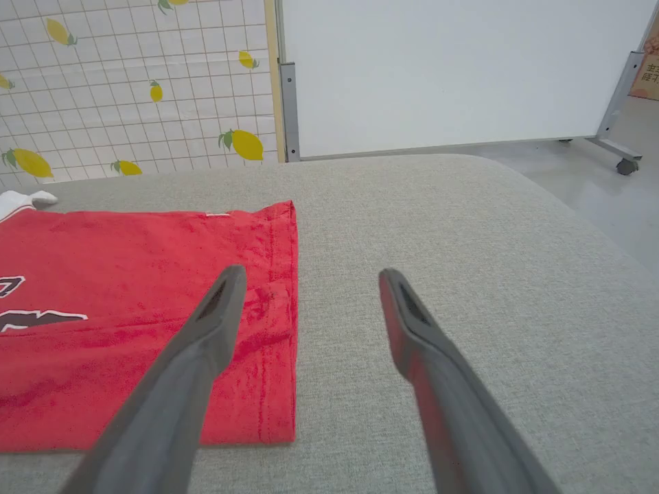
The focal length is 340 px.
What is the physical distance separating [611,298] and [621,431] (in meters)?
0.118

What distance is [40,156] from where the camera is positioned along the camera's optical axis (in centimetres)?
83.2

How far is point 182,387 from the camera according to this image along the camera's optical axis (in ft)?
0.221

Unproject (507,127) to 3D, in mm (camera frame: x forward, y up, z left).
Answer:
(1227, 415, -619)

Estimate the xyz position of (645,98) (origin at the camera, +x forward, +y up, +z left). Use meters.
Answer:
(1.960, 0.834, -1.770)

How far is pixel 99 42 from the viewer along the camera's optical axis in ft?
2.333

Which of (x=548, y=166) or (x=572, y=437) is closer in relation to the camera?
(x=572, y=437)

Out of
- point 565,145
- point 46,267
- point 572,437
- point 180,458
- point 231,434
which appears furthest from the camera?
point 565,145

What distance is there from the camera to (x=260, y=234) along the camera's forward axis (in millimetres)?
296

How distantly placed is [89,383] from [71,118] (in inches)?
34.98

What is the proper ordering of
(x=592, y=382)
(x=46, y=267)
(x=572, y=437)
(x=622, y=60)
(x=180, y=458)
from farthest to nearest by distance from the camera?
(x=622, y=60), (x=46, y=267), (x=592, y=382), (x=572, y=437), (x=180, y=458)

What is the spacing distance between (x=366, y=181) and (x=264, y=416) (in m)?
0.300

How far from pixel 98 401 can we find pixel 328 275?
0.173 m

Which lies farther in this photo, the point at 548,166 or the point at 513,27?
the point at 548,166

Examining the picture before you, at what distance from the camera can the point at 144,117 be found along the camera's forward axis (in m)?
0.829

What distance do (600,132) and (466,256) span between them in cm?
139.0

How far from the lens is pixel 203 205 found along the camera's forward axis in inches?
13.97

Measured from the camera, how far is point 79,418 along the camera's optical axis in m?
0.176

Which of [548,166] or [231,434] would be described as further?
[548,166]

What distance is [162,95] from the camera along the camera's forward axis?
2.643 ft

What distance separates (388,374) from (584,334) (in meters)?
0.149

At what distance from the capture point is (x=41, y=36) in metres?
0.679

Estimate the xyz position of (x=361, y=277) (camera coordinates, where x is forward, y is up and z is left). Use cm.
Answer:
(27.4, -2.5, -2.5)
